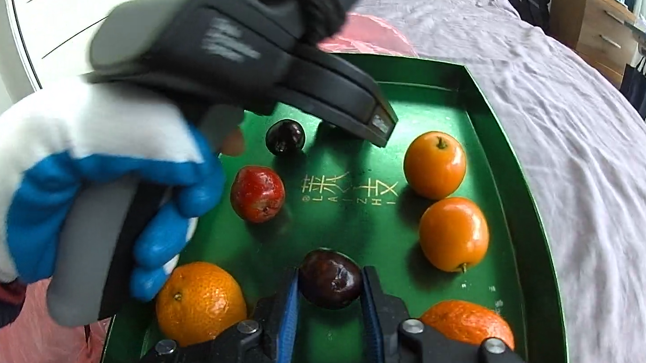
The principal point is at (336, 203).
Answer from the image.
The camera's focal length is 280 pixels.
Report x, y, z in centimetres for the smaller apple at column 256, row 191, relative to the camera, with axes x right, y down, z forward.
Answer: -4.0, -0.7, 14.8
